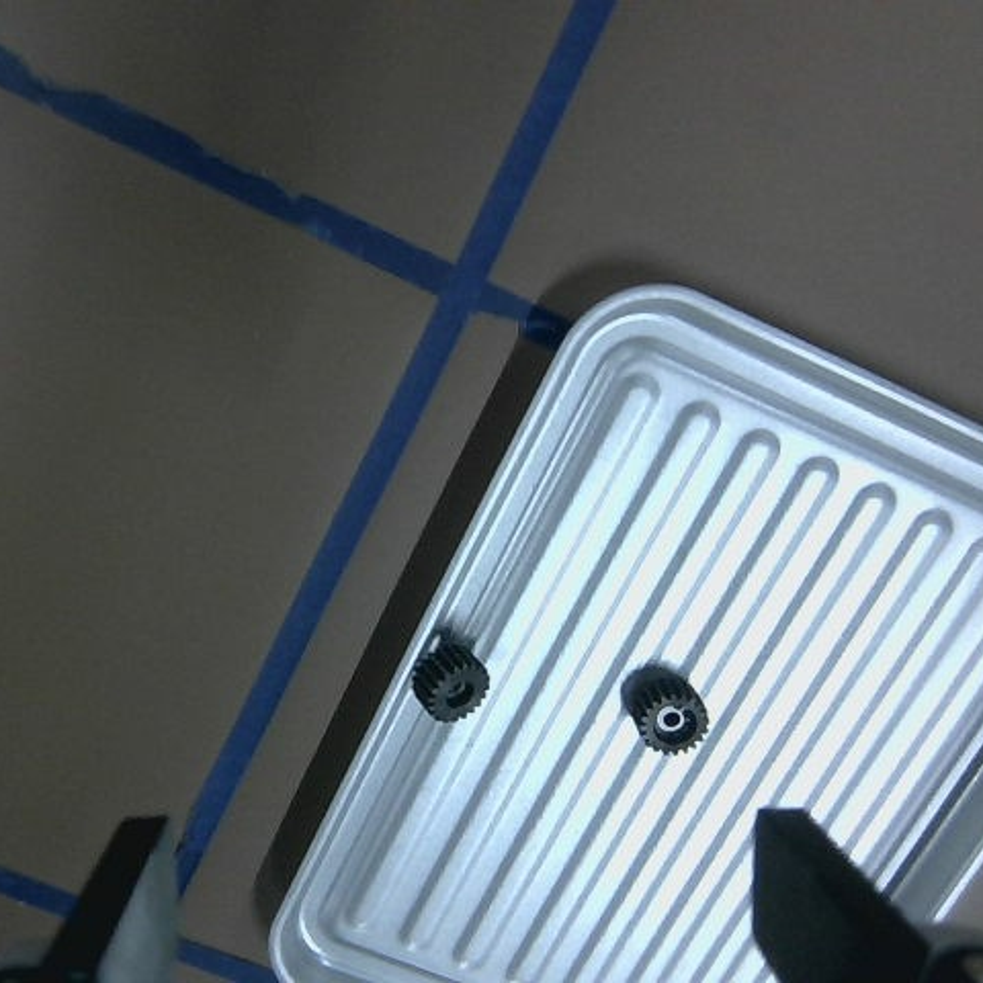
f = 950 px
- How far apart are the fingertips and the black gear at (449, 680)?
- Looks like 4.7 in.
